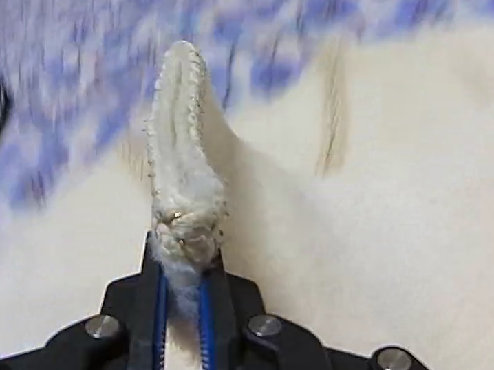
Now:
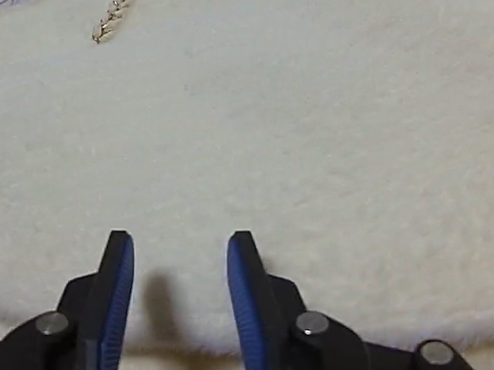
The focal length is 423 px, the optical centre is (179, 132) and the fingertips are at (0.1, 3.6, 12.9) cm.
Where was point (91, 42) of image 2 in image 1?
[319, 177]
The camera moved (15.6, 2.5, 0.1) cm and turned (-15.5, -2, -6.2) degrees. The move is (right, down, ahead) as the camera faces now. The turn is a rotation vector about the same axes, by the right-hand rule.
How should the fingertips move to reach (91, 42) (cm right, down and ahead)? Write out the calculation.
Match in image 1: (319, 177)
Lens distortion: small
Corrected for the turn = (319, 177) rotated by (15.5, 2, 6.2) degrees = (337, 78)
Shift in x = 337 − 91 = 246 px
Pixels from centre = 337 − 179 = 158 px
Depth = (focal length × move right − pixels from centre × move ahead) / shift = (423 × 15.6 − 158 × 0.1) / 246 = (6598.8 − 15.8) / 246 = 6583 / 246 = 26.8 cm
Right of the camera ≈ -5.7 cm
Down from the camera ≈ -5.9 cm
From the fingertips = (right, down, depth) − fingertips = (-5.7, -5.9, 26.8) − (0.1, 3.6, 12.9) = (-5.8, -9.5, 13.9) cm
Is that point where the fingertips would close? no
